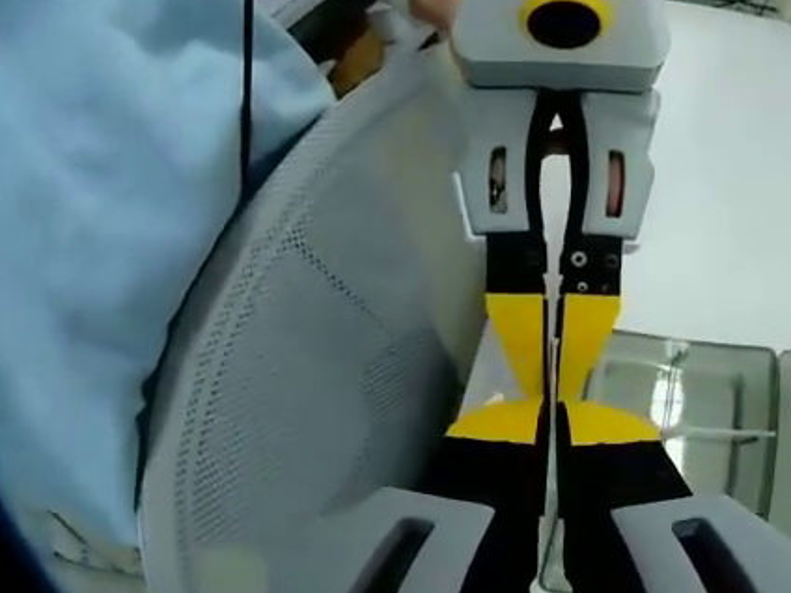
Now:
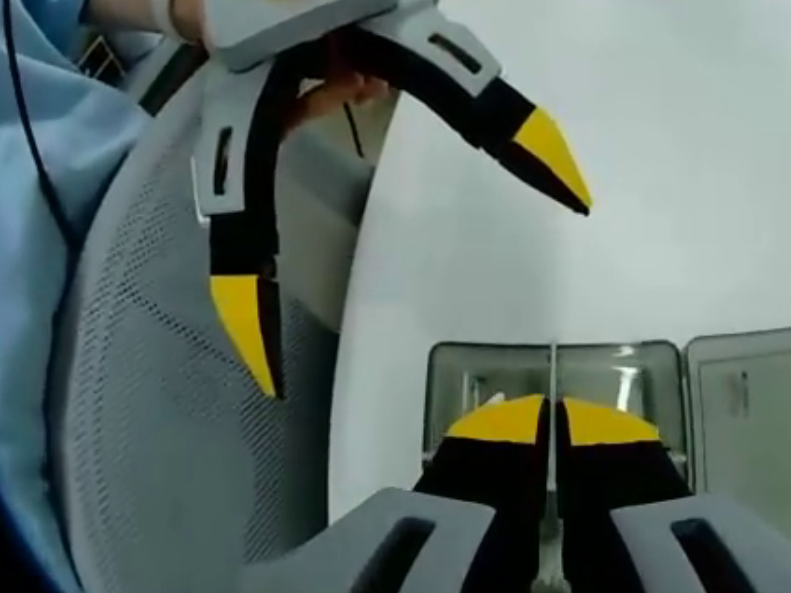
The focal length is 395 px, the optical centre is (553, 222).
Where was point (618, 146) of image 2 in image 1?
[732, 201]
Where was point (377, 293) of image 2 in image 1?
hidden
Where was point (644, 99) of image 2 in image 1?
[754, 166]
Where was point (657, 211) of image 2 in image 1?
[759, 258]
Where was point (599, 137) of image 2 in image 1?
[718, 191]
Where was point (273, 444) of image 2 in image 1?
[391, 403]
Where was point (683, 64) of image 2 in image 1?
[786, 140]
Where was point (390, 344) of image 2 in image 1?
hidden
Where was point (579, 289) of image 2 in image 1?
[696, 309]
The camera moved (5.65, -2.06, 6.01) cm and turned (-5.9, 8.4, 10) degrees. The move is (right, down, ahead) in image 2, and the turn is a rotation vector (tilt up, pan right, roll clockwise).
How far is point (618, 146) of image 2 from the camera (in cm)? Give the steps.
Match in image 1: (732, 201)
Lens distortion: too large to triangulate
Depth by eye ~ 28.7 cm
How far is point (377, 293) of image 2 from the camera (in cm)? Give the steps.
Match in image 1: hidden, so can't triangulate
Depth by eye ~ 23.4 cm
